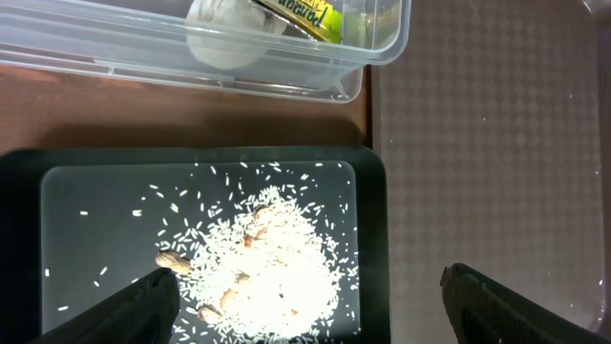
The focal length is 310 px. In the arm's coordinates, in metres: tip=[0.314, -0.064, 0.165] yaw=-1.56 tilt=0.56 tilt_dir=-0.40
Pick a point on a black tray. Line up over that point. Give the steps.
Black tray: at (26, 165)
Where the gripper would land: (257, 224)
Offset right in the picture: about -0.159 m
Offset up in the picture: about 0.044 m
Picture right, in the arm's axes = (cos(yaw), sin(yaw)) = (cos(-1.56), sin(-1.56)) = (0.011, -1.000)
Picture up, in the arm's axes = (-sin(yaw), cos(yaw)) = (1.000, 0.011)
Move = offset right * picture right + offset up * picture up = -0.159 * (0.011, -1.000) + 0.044 * (1.000, 0.011) = (0.042, 0.159) m
Target = tip + move = (0.314, -0.064) + (0.042, 0.159) = (0.356, 0.095) m
Length of the move = sqrt(0.042^2 + 0.159^2) = 0.164 m
Lined up before the move (within 0.02 m)? 0.164 >= 0.02, so no
